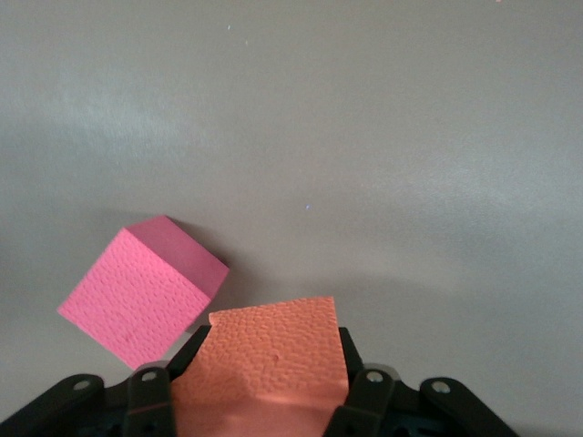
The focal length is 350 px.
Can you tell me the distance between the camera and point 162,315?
0.19m

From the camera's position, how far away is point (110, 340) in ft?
0.62

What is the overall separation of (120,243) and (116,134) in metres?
0.09

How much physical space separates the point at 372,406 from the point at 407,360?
19.1cm

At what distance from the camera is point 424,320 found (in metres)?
0.25

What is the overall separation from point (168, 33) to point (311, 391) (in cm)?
22.9

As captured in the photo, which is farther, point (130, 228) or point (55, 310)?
point (55, 310)

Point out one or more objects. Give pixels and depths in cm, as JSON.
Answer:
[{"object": "orange block", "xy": [268, 350], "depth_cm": 12.0}, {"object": "pink block", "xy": [145, 295], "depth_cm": 18.7}]

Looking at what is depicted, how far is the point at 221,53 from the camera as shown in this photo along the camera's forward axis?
0.23 m

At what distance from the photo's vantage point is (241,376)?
109mm

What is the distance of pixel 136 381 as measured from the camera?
0.10 m

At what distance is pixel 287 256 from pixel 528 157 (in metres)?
0.18

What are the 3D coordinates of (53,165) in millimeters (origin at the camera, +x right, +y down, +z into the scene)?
(-164, -39, 237)

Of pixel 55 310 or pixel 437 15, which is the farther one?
pixel 55 310

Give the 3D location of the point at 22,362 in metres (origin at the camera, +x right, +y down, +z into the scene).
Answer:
(-0.199, 0.103, 0.256)

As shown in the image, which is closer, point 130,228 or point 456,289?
point 130,228

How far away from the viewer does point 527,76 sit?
23.3cm

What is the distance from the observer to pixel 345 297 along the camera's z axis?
252mm
